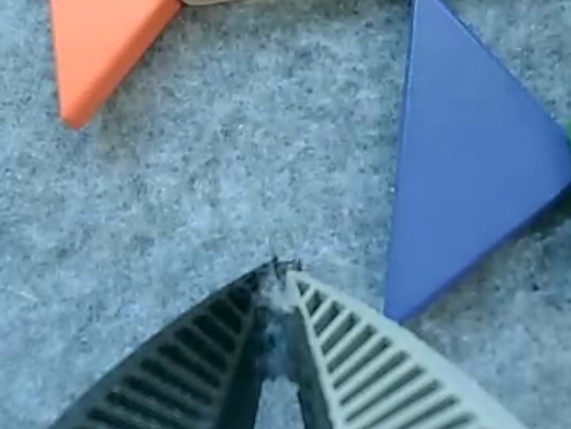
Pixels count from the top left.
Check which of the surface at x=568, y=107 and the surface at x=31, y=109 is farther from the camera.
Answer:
the surface at x=31, y=109
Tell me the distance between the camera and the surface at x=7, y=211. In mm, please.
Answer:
156 millimetres
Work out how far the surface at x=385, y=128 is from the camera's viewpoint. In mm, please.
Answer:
138 millimetres
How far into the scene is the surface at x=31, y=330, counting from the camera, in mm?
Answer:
153 millimetres
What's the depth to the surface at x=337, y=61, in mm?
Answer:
141 millimetres
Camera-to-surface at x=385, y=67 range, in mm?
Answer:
138 millimetres
